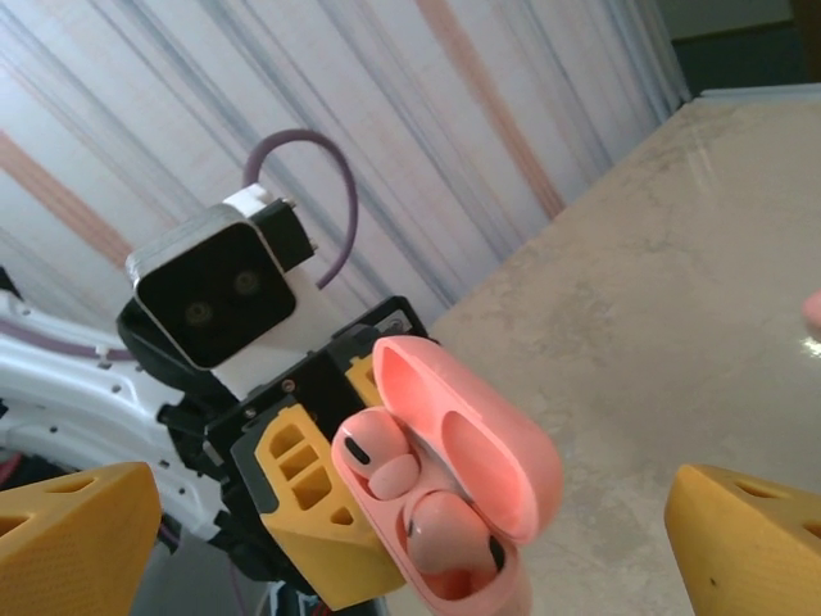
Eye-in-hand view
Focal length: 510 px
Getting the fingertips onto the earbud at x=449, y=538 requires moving 0.7 centimetres to the right, 0.9 centimetres down and 0.4 centimetres back.
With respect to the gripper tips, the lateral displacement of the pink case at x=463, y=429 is 1.1 centimetres to the right.
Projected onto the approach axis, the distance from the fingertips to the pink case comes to 1.3 centimetres.
